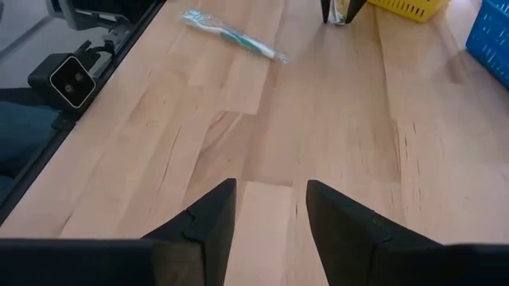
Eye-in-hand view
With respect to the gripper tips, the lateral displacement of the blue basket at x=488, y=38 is 25.1 centimeters to the right.
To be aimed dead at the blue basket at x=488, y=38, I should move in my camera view up.
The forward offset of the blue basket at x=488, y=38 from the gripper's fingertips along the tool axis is 21.3 centimeters.
